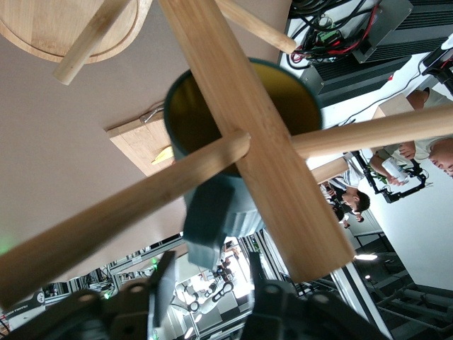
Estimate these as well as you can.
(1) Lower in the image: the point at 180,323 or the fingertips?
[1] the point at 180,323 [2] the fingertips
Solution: 1
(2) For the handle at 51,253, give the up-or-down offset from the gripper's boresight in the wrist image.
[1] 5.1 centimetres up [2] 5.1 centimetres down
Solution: 1
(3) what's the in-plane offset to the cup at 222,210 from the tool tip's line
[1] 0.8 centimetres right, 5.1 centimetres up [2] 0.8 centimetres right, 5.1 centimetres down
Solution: 1
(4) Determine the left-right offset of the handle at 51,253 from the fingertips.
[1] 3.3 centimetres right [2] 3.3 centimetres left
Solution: 2
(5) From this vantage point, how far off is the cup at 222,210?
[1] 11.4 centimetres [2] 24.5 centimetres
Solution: 1
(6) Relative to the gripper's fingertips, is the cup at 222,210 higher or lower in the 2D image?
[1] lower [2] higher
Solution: 2
